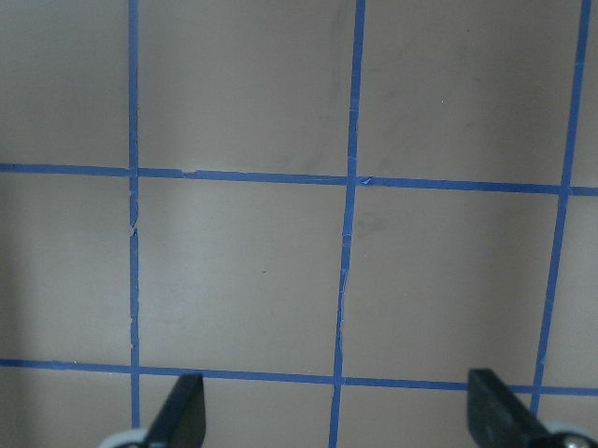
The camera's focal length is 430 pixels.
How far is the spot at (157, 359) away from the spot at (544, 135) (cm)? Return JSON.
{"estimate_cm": 51.0}

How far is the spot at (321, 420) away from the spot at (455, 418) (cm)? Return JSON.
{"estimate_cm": 16.1}

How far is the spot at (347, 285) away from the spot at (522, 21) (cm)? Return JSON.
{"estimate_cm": 34.0}

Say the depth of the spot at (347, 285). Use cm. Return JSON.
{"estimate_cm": 50.1}

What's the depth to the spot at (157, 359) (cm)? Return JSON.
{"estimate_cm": 51.8}

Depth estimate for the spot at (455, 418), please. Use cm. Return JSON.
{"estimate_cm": 52.2}

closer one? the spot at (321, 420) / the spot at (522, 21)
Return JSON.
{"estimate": "spot at (522, 21)"}

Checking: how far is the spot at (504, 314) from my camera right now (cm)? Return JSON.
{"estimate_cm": 50.2}

